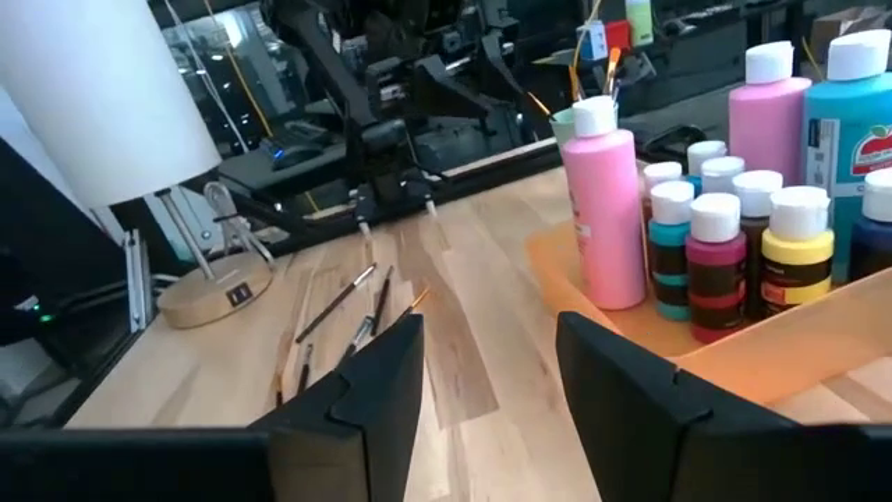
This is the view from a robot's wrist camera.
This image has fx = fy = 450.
What translation of the gripper, in its own frame, lands the fingertips on the teal bottle at [862, 126]?
(a) 23.6 cm to the left, 3.2 cm down and 18.5 cm forward (b) 23.6 cm to the right, 3.2 cm down and 18.5 cm forward (c) 23.6 cm to the left, 3.2 cm up and 18.5 cm forward (d) 23.6 cm to the right, 3.2 cm up and 18.5 cm forward
(d)

